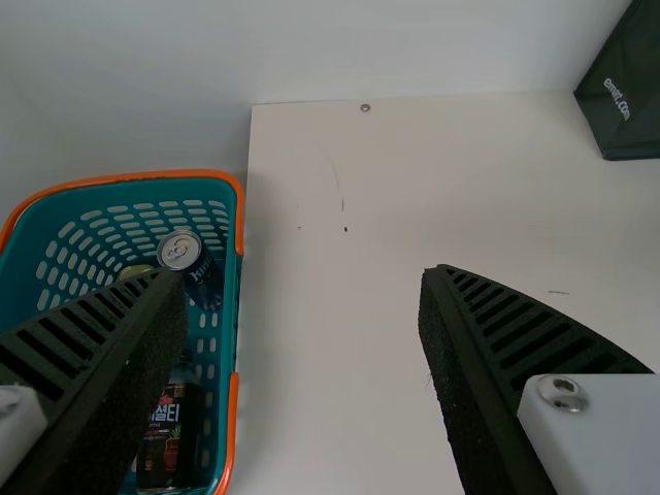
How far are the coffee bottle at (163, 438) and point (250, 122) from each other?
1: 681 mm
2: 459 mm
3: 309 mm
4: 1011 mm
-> 2: 459 mm
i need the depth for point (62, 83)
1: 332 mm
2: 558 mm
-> 2: 558 mm
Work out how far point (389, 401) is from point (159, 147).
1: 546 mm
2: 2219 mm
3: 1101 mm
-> 1: 546 mm
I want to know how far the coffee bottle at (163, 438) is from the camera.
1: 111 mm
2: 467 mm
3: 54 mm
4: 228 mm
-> 2: 467 mm
